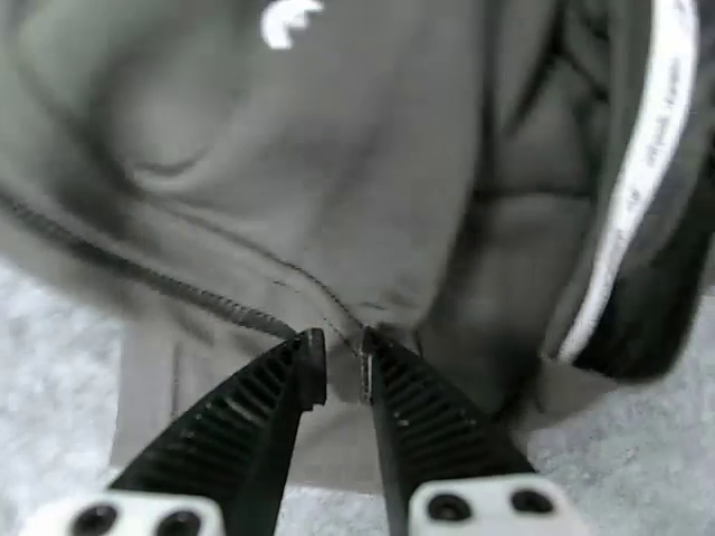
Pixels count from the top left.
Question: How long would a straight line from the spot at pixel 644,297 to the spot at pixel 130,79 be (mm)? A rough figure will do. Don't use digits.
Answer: One hundred thirty-eight millimetres

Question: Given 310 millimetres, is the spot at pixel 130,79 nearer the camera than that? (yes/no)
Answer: Yes

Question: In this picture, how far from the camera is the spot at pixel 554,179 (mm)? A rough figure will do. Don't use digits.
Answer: One hundred twenty-nine millimetres

